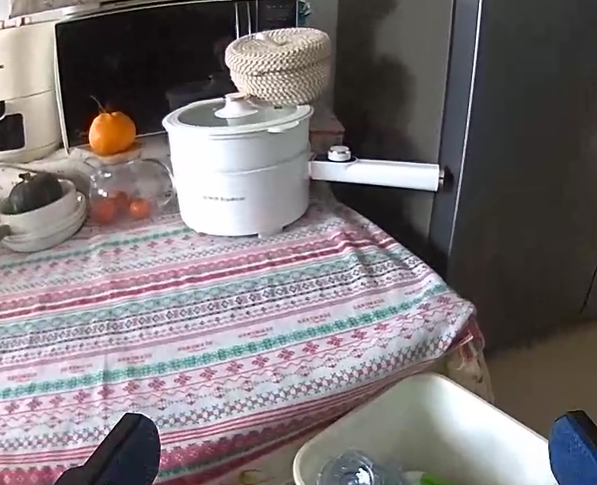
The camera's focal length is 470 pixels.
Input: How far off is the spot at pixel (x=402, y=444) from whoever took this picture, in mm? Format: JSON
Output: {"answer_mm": 551}
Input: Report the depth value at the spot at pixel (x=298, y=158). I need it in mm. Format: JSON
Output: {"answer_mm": 692}
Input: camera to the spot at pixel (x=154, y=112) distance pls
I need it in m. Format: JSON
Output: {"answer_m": 0.817}
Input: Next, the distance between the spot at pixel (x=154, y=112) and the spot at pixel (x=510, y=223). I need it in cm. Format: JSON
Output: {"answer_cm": 66.1}
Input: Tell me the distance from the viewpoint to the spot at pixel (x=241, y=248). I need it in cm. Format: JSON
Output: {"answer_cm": 69.4}
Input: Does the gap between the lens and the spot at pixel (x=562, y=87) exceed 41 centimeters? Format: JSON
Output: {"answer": true}
